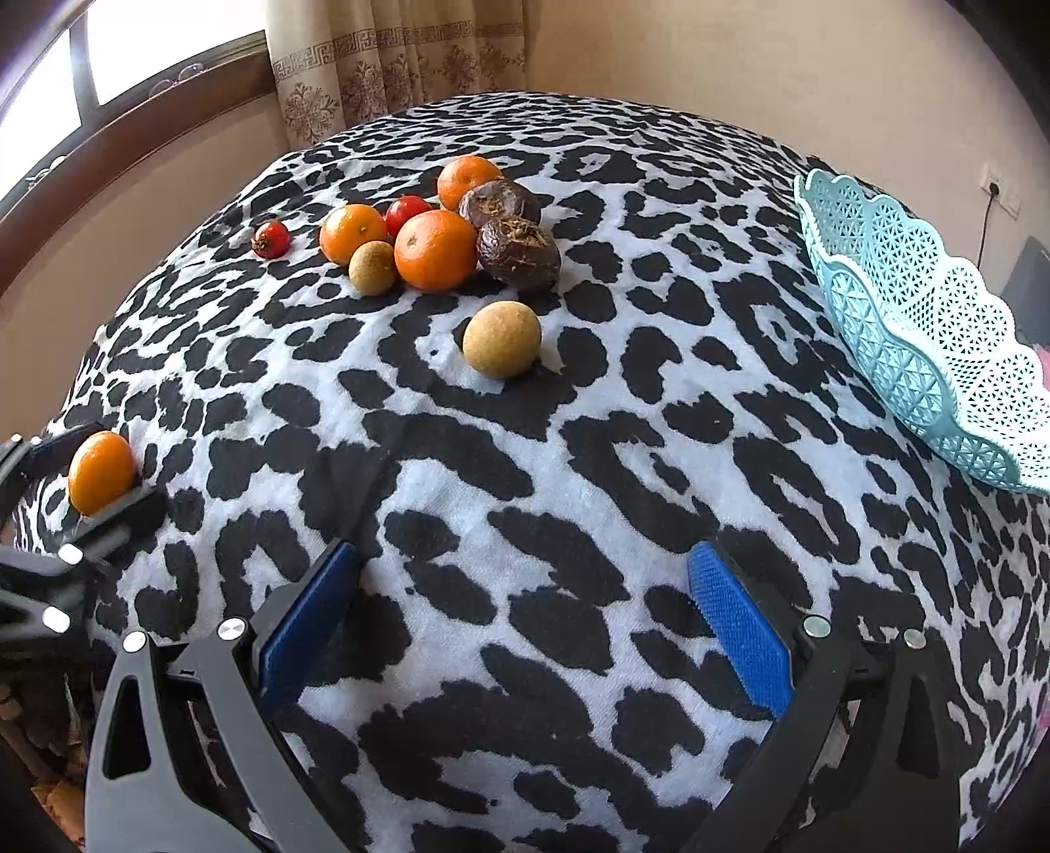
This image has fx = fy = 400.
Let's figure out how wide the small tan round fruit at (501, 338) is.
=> 2.7 cm
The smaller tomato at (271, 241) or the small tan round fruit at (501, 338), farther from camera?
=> The smaller tomato
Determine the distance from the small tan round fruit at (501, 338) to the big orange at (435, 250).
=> 6.0 cm
